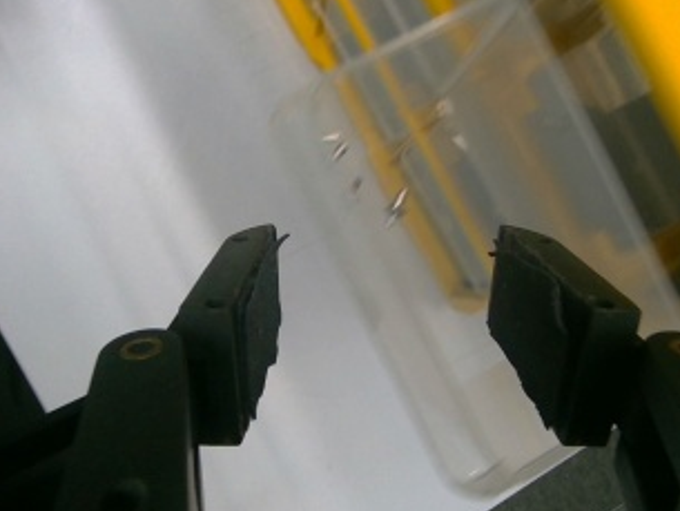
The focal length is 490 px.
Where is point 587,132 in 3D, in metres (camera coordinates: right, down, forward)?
(0.069, -0.034, 0.134)

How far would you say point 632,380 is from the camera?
75 millimetres

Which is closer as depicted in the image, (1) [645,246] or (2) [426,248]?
(1) [645,246]

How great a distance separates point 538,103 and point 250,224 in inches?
11.84

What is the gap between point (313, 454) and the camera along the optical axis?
0.416 m

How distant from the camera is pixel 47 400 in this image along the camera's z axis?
1.281 feet

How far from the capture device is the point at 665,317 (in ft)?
0.458

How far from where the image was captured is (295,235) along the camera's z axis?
0.420 m

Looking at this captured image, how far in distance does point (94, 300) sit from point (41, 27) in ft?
0.751

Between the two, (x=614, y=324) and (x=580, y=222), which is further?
(x=580, y=222)

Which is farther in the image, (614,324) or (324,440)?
(324,440)

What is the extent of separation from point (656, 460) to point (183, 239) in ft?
1.265

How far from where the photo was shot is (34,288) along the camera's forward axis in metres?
0.392

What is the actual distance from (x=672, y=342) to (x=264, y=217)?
0.368 metres

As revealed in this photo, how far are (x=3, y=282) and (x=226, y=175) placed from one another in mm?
196

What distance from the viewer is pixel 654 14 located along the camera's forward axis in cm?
12.2

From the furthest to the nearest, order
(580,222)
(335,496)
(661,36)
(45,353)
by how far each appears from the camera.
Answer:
(335,496), (45,353), (580,222), (661,36)

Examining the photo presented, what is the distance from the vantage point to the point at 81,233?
0.398 meters

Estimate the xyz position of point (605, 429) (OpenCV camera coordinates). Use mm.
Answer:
(44, 29, 80)

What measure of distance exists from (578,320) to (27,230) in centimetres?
43.0

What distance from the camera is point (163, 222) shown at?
1.334 feet

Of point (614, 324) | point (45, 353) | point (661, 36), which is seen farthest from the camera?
point (45, 353)

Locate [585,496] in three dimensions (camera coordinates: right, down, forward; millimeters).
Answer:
(618, 607, 1207)
